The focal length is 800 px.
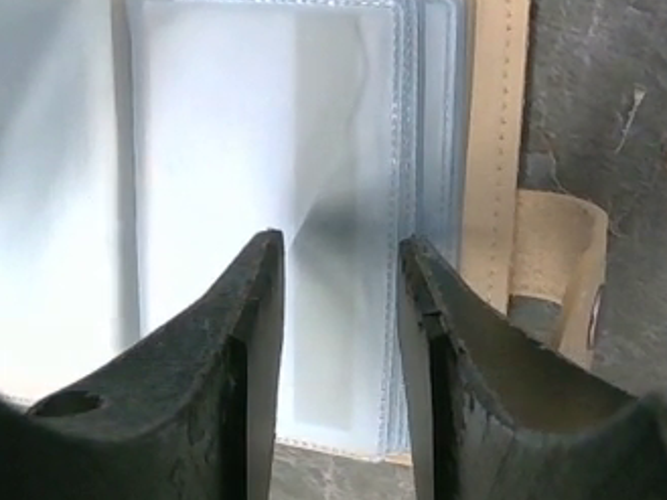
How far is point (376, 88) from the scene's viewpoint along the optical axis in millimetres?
148

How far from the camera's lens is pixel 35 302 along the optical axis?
194 mm

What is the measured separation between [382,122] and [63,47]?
75 mm

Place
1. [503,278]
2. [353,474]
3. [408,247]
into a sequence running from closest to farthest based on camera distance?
[408,247], [503,278], [353,474]

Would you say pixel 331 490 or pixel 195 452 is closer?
pixel 195 452

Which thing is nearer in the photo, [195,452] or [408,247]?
[195,452]

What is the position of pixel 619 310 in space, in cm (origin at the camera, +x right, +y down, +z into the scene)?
(5.6, 1.2, 15.6)

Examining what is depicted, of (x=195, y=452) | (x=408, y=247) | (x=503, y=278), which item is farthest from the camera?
(x=503, y=278)

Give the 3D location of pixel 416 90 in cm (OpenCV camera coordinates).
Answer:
(1.6, -3.0, 14.7)

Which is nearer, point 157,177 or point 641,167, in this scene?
point 641,167

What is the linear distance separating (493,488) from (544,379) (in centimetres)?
2.6

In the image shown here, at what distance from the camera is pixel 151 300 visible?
0.588 ft

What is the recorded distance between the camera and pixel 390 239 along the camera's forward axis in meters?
0.158

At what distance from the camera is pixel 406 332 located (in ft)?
0.428

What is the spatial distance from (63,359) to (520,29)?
129 millimetres

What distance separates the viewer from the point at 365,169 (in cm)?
15.4

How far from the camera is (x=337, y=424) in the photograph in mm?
173

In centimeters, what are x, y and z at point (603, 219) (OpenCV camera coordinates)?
(5.2, -0.6, 15.1)

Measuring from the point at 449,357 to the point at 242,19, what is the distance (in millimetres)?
90

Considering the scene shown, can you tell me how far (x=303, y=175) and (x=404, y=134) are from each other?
2.2 cm

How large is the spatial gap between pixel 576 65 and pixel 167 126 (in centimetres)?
8.4

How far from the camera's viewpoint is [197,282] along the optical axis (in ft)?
0.568

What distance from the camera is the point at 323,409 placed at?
0.173 metres
